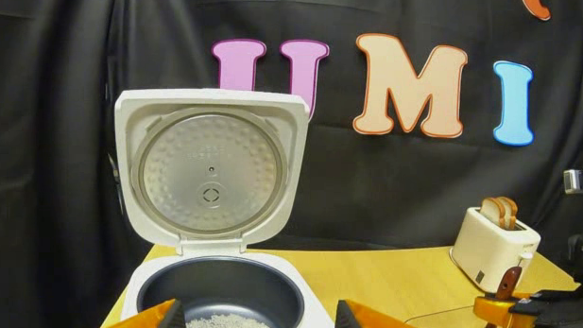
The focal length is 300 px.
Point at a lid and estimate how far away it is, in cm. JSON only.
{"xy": [209, 142], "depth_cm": 35.8}
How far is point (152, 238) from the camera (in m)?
0.401
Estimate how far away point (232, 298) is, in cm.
41.9
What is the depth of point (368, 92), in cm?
69.9
